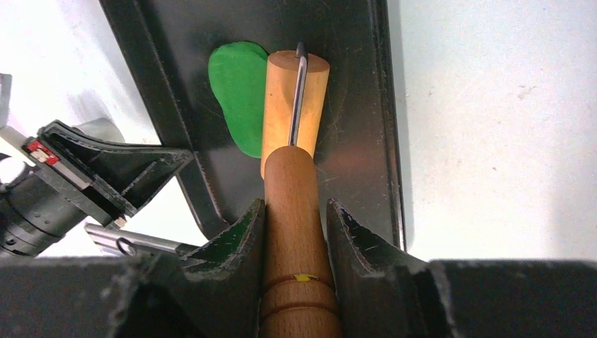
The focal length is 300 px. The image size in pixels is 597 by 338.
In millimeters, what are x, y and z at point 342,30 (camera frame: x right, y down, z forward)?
(25, -84, 184)

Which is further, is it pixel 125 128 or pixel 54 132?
pixel 125 128

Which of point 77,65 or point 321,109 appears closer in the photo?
point 321,109

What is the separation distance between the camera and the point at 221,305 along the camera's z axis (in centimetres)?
6.4

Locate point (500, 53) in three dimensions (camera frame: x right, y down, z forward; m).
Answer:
(0.101, -0.059, 0.152)

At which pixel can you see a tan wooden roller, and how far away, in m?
(279, 105), 0.190 m

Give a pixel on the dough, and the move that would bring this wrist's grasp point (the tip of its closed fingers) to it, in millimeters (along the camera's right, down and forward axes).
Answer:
(241, 95), offset (-47, -76, 91)

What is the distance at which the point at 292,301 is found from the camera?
3.60 inches

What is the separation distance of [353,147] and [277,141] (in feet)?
0.187

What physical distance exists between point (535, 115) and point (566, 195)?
5.3 centimetres

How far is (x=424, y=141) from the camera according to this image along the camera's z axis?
194 millimetres

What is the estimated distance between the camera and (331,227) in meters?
0.126

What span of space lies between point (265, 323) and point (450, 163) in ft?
0.514

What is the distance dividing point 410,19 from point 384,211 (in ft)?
0.451

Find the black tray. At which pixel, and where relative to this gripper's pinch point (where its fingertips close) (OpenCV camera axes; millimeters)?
[352, 42], offset (32, -95, 35)

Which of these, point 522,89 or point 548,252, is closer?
point 522,89

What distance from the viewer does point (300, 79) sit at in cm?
17.0

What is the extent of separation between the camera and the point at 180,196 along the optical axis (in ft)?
1.241

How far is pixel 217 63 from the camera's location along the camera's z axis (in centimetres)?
23.6

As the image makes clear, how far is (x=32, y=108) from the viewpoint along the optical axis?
46.3cm
